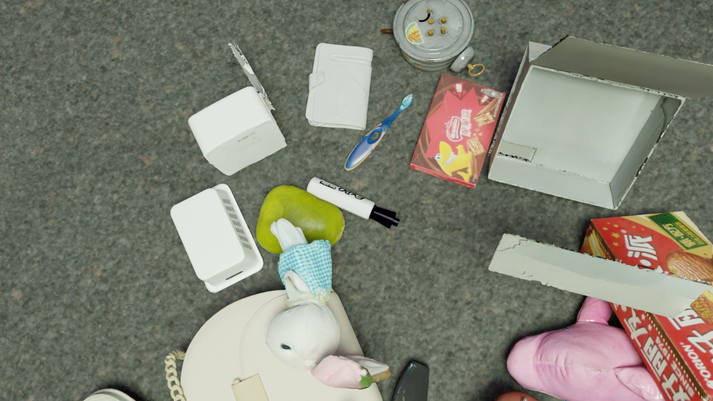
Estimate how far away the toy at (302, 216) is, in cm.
64.8
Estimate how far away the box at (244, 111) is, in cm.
65.3
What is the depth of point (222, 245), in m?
0.630
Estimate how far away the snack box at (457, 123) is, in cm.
67.0
